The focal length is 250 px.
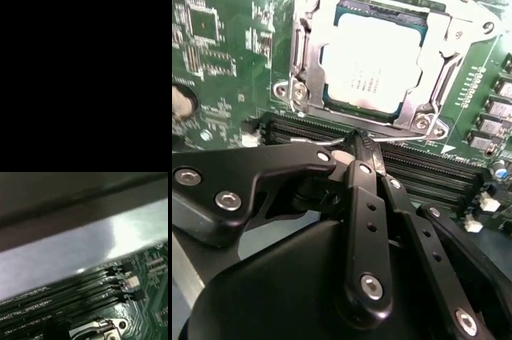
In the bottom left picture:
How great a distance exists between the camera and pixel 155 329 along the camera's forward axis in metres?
0.205

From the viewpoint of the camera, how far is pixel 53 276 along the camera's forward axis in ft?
0.119

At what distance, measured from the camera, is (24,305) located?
0.583 ft

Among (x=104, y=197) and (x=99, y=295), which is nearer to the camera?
(x=104, y=197)

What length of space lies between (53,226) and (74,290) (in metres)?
0.155

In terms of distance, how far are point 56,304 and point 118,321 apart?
4.9cm

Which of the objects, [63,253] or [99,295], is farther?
[99,295]

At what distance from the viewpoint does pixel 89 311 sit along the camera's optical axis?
0.623 ft

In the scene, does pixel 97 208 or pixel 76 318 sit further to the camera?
pixel 76 318

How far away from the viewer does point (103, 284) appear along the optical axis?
0.637 ft

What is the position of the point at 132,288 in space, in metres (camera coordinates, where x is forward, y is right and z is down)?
(0.185, 0.033, 0.022)

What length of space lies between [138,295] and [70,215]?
157 mm

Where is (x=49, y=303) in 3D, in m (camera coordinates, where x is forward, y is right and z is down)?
(0.183, -0.026, 0.035)

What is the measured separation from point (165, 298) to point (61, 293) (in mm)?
84

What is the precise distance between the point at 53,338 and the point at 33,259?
9.9cm

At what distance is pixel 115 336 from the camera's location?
0.191 m

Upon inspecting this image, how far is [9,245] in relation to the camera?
35 millimetres

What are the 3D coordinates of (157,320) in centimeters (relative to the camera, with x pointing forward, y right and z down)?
(20.6, 5.5, 4.9)

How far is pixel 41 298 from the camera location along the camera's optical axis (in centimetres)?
18.1

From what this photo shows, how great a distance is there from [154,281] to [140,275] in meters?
0.013

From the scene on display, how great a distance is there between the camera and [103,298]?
0.635ft
